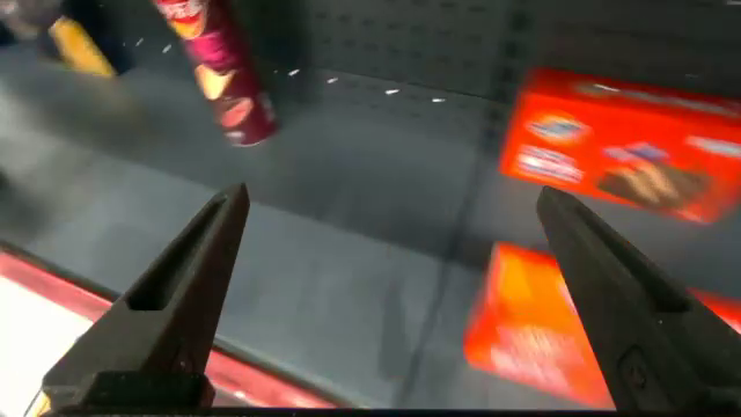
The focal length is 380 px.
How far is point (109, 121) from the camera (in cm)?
46.8
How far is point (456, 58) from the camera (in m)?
0.380
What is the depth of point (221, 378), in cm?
31.0
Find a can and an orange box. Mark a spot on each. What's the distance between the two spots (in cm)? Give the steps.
Can: pixel (199, 19), depth: about 32.6 cm
Orange box: pixel (623, 143), depth: about 31.4 cm
Offset in the image plane: about 37.4 cm
Depth offset = 32.6 - 31.4 = 1.2 cm
Distance = sqrt(offset in the image plane^2 + depth offset^2) = sqrt(37.4^2 + 1.2^2) = 37.4 cm
